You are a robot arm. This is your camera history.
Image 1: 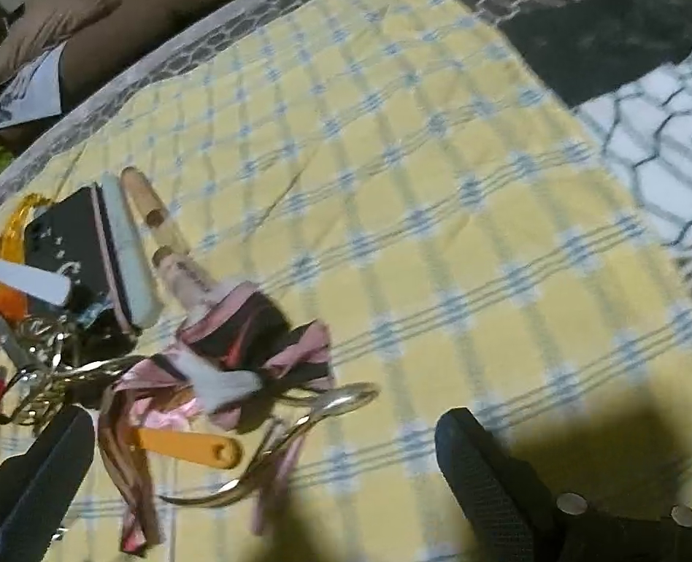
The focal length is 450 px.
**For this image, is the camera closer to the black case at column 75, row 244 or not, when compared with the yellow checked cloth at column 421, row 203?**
no

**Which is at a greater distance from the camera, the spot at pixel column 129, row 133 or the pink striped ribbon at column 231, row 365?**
Between the spot at pixel column 129, row 133 and the pink striped ribbon at column 231, row 365, the object deeper in the scene is the spot at pixel column 129, row 133.

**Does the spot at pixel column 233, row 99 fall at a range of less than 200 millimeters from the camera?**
no

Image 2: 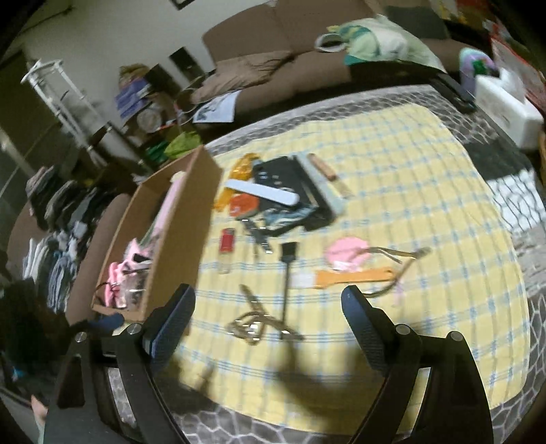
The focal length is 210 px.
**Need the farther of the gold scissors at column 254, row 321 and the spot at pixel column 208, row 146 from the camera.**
In this photo, of the gold scissors at column 254, row 321 and the spot at pixel column 208, row 146, the more distant one is the spot at pixel column 208, row 146.

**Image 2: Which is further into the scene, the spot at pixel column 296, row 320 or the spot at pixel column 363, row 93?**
Checking the spot at pixel column 296, row 320 against the spot at pixel column 363, row 93, the farther from the camera turns out to be the spot at pixel column 363, row 93.

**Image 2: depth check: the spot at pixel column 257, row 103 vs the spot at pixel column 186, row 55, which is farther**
Of the spot at pixel column 257, row 103 and the spot at pixel column 186, row 55, the more remote from the camera is the spot at pixel column 186, row 55.

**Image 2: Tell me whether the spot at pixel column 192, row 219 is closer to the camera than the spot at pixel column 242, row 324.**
no

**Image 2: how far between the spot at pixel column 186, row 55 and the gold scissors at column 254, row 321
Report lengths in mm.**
The spot at pixel column 186, row 55 and the gold scissors at column 254, row 321 are 1928 millimeters apart.

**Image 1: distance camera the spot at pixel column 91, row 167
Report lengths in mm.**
The spot at pixel column 91, row 167 is at a depth of 367 millimeters.

